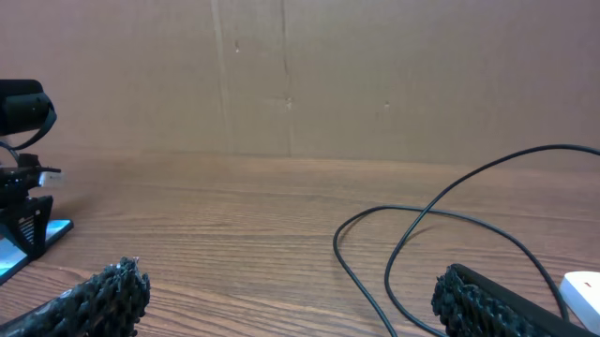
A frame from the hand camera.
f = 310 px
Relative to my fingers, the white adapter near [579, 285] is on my right.
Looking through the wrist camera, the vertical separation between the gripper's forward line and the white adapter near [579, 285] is 146mm down.
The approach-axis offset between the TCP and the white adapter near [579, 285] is 141mm.
